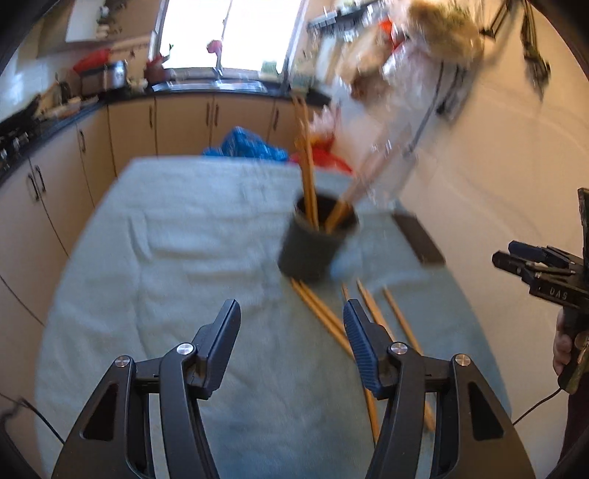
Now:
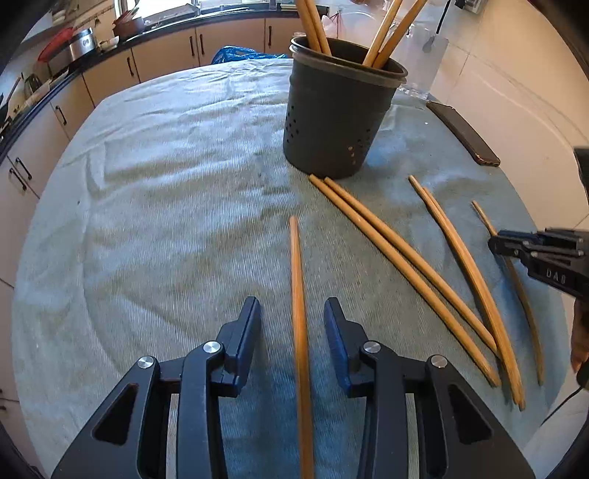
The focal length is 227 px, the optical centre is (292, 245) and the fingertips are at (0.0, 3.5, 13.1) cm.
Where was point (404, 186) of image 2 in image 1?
[353, 290]
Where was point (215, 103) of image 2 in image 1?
[232, 205]
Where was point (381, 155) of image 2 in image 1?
[341, 268]
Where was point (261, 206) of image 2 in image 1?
[262, 297]
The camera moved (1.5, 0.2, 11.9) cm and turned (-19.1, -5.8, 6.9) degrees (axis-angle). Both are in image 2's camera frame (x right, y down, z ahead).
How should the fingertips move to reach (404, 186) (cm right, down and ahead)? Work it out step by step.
Match in image 1: (353, 290)
Lens distortion: too large to triangulate
Depth by eye ≈ 18.6 cm
Right of the camera ≈ 10.3 cm
Down from the camera ≈ -5.4 cm
From the fingertips = (right, down, depth) - fingertips = (10.3, -5.4, 18.6) - (0.0, 3.5, 13.1) = (10.3, -8.9, 5.5) cm
Is that point where the fingertips would close? no
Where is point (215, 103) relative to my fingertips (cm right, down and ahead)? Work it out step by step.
Match in image 1: (232, 205)
Lens distortion: too large to triangulate
Depth by eye ≈ 23.2 cm
Right of the camera ≈ -9.7 cm
Down from the camera ≈ -17.8 cm
From the fingertips = (right, down, depth) - fingertips = (-9.7, -17.8, 23.2) - (0.0, 3.5, 13.1) = (-9.7, -21.3, 10.1) cm
Is that point where the fingertips would close? no
